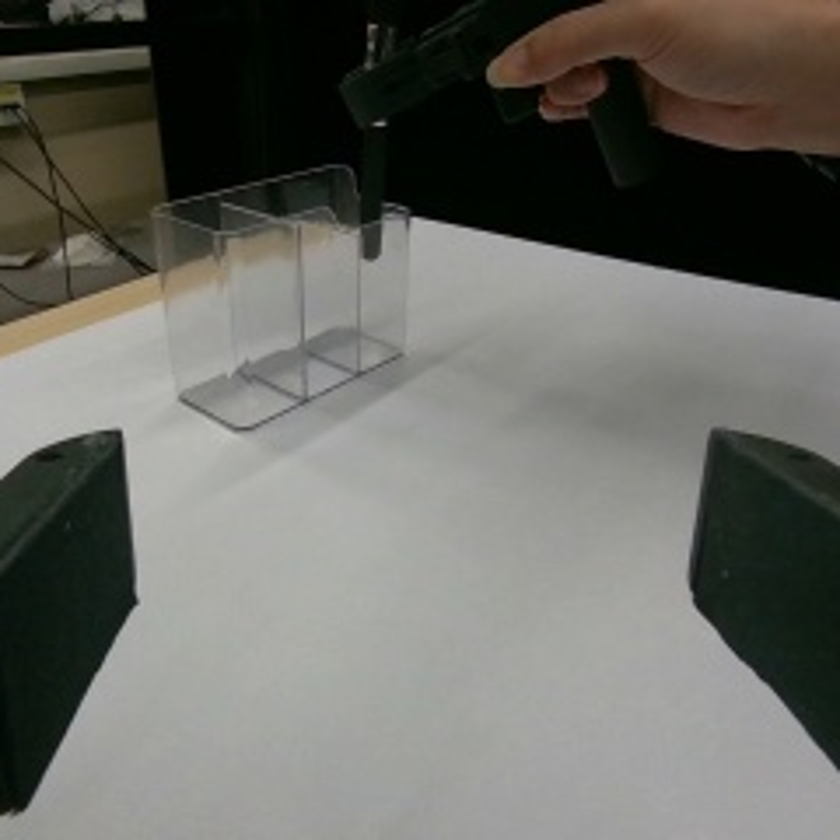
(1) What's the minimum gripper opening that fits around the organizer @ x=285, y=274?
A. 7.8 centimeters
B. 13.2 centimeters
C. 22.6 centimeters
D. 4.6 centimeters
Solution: B. 13.2 centimeters
